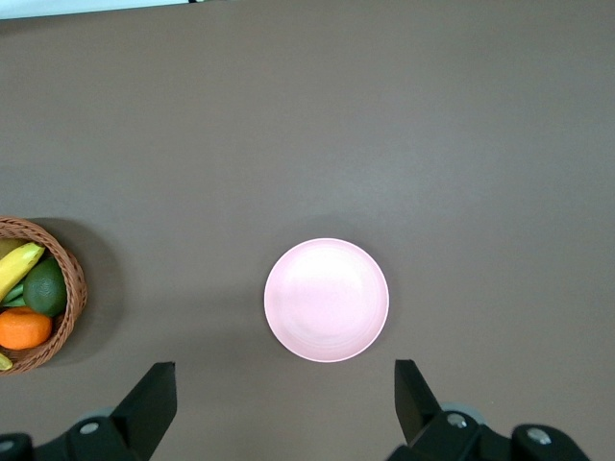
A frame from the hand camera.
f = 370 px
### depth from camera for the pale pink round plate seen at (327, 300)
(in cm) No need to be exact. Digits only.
60

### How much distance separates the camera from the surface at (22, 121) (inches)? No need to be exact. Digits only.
25

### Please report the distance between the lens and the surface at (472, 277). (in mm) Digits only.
601

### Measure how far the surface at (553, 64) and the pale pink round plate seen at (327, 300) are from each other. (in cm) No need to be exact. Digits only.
53

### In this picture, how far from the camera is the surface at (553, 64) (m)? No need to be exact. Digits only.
0.59

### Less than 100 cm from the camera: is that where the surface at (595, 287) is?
Yes.

